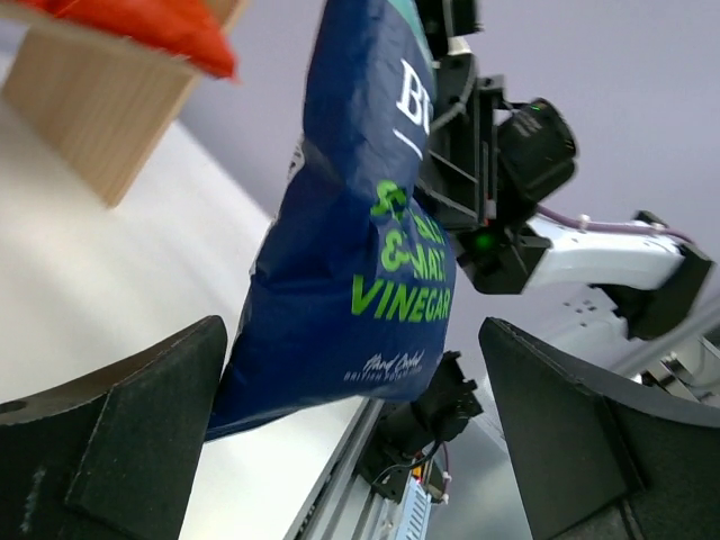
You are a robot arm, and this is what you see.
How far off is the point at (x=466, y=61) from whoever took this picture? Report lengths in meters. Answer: 0.253
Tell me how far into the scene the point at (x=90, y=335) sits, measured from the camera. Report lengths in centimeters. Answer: 39.7
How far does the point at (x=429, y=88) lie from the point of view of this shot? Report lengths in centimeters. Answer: 16.2
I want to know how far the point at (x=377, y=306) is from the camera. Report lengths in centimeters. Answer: 13.9
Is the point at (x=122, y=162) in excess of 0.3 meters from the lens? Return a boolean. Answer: True
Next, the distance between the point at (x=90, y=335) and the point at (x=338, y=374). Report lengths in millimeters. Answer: 351
